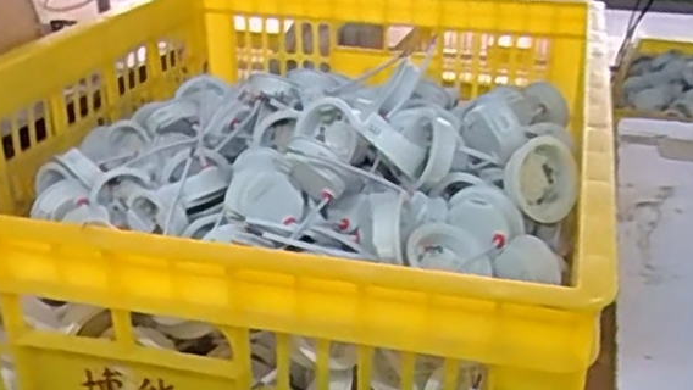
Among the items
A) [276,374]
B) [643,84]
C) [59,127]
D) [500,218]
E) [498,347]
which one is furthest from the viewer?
[643,84]

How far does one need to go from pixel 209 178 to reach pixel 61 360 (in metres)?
0.28

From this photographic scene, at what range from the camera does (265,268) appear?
49.0cm

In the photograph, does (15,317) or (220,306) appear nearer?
(220,306)

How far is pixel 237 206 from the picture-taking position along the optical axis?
2.377 feet

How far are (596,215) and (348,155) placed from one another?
312mm

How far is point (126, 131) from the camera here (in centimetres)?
104.0

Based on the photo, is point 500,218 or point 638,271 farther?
point 500,218

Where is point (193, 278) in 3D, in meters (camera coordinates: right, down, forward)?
(-0.097, 0.054, 0.524)

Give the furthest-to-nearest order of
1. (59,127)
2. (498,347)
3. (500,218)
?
(59,127) > (500,218) > (498,347)

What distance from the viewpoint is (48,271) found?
55.6 cm

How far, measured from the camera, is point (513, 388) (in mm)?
487

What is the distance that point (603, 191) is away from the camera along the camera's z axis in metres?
0.58

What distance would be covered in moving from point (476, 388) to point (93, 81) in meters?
0.75

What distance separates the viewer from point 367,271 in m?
0.47

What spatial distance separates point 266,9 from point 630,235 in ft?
2.71

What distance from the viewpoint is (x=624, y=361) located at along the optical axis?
504 millimetres

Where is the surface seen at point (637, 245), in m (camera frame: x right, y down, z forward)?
(0.235, 0.041, 0.640)

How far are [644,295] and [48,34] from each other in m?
0.78

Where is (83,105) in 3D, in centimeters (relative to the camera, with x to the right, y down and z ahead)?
(-33.9, -11.5, 108.9)

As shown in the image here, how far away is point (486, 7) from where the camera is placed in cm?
119.7

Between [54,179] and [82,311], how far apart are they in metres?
0.34

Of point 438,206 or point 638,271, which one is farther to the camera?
point 438,206
